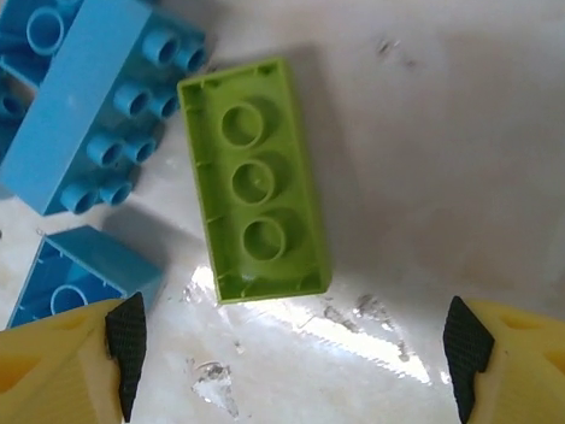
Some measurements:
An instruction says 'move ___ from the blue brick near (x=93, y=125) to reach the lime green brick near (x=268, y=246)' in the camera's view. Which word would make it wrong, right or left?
Left.
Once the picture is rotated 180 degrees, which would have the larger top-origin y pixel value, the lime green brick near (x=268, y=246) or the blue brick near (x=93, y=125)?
The blue brick.
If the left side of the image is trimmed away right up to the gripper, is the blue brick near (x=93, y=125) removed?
Yes.
